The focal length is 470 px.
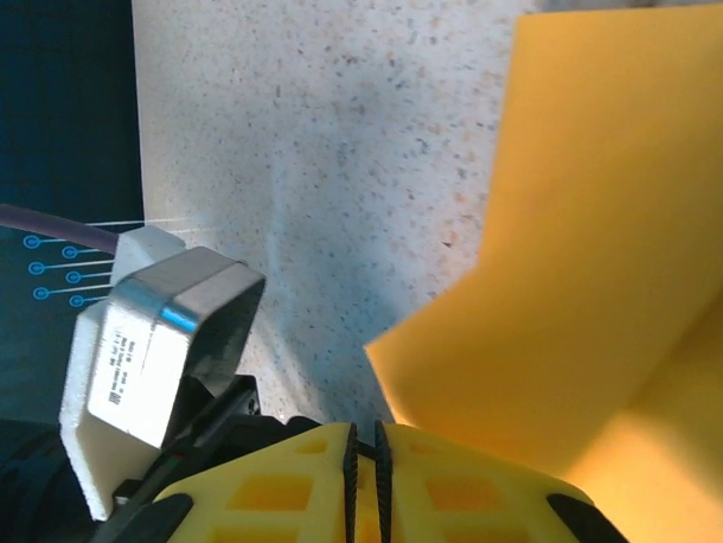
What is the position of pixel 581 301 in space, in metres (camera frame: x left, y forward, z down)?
(-0.044, 0.093, 0.006)

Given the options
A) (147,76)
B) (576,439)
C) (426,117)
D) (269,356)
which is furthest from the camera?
(147,76)

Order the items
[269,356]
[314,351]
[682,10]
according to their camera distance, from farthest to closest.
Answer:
[269,356], [314,351], [682,10]

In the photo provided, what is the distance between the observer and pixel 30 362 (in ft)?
2.095

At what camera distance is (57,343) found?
2.117 feet

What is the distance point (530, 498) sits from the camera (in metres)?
0.061

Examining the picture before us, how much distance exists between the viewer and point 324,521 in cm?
5.7

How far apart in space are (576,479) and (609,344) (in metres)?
0.032

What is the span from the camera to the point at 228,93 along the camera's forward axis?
274mm

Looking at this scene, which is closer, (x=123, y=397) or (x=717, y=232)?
(x=717, y=232)

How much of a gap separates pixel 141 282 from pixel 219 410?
0.083m

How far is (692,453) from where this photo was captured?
0.273 ft

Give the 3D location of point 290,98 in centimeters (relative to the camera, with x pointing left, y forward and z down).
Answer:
(3.1, 20.6, -7.7)

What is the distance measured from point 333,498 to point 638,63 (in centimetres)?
8.7

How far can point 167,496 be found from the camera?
0.062 m

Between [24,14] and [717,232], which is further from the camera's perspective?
[24,14]

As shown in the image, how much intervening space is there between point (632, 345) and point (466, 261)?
0.049m

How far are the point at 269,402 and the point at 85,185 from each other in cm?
45.5

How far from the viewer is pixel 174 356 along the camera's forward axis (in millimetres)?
105

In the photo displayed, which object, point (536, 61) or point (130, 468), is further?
point (130, 468)

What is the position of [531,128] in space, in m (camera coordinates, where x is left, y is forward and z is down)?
(-0.037, 0.100, -0.031)

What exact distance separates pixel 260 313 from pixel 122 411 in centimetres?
16.0

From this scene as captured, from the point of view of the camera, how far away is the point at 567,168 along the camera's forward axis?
3.69 inches
